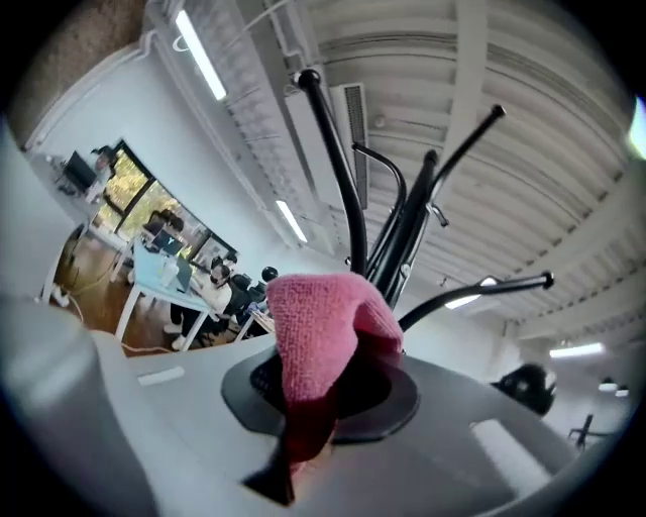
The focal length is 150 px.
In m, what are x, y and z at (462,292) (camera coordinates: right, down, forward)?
(0.134, 0.037, 0.114)

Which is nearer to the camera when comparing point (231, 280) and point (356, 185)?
point (356, 185)

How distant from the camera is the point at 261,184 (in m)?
3.01

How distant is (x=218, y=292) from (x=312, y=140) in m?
1.89

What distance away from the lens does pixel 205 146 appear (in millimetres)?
2007

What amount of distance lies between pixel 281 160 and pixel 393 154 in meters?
1.89

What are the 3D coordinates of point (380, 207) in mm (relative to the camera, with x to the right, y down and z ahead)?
(810, -670, 2067)

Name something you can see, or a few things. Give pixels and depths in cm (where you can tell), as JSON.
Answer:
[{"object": "pole", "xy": [404, 233], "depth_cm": 15.4}, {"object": "cloth", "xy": [314, 338]}]

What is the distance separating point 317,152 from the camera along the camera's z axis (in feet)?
4.84

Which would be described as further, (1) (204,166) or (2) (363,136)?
(1) (204,166)

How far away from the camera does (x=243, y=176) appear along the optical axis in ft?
7.66

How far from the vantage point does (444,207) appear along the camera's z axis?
4.700 feet

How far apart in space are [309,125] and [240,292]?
2222 mm

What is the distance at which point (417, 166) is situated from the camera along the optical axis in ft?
4.18

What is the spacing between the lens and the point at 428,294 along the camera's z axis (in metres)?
2.74

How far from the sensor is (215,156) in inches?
88.21

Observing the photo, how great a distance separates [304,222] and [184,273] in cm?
291.5

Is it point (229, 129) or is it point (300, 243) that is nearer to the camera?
point (229, 129)
